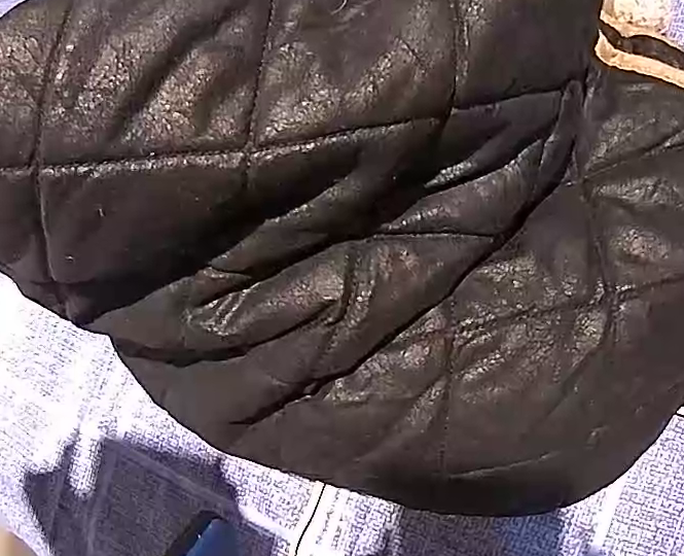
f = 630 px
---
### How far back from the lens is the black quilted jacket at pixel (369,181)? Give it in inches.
7.9 inches

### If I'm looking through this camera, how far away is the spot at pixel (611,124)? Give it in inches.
10.8 inches

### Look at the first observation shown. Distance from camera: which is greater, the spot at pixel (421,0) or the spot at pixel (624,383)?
the spot at pixel (624,383)

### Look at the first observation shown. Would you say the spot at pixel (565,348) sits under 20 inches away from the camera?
yes

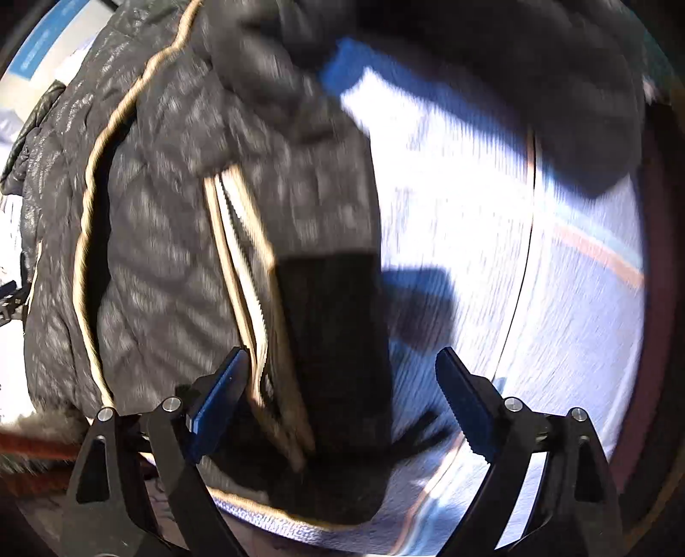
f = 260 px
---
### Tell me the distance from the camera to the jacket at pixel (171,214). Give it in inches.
4.8 inches

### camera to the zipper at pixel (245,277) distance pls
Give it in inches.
4.6 inches

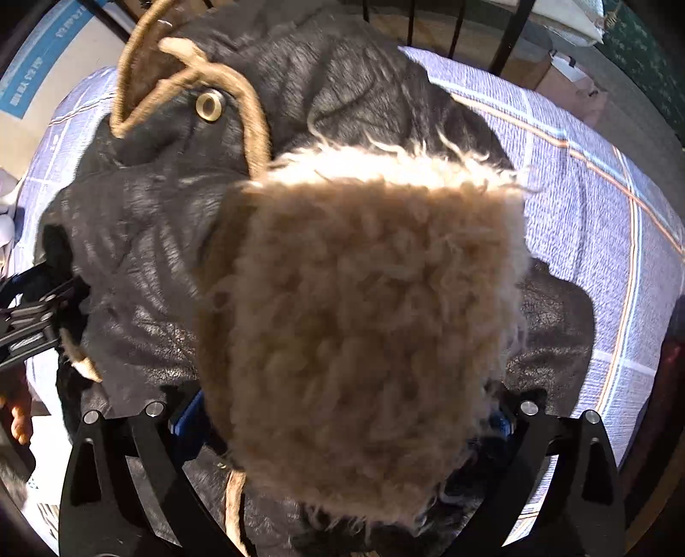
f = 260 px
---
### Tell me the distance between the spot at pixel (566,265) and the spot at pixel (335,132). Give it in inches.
6.3 inches

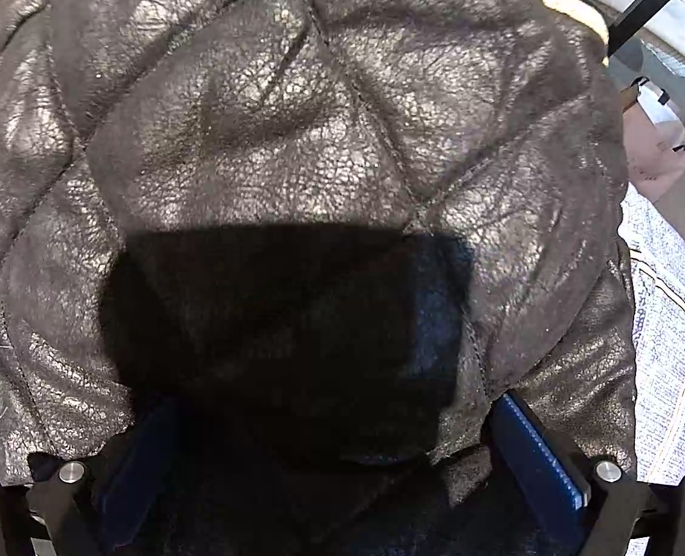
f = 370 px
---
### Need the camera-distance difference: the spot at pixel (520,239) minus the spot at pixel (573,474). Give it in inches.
1.2 inches

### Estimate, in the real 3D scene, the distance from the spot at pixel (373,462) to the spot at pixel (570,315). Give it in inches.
3.1 inches

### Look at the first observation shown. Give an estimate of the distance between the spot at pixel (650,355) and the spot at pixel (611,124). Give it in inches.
4.4 inches

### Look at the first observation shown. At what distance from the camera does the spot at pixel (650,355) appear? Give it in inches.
9.5 inches

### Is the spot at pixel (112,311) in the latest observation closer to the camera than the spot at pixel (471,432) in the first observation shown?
yes

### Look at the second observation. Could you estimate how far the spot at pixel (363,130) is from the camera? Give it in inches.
4.4 inches

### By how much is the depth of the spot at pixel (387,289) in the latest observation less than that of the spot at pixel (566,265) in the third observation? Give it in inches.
1.3 inches

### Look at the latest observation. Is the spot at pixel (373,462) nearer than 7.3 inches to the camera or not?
yes

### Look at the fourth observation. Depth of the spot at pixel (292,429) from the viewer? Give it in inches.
3.7 inches

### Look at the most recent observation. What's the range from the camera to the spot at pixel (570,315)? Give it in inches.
4.1 inches

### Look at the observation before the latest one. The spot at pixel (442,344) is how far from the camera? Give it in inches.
2.8 inches

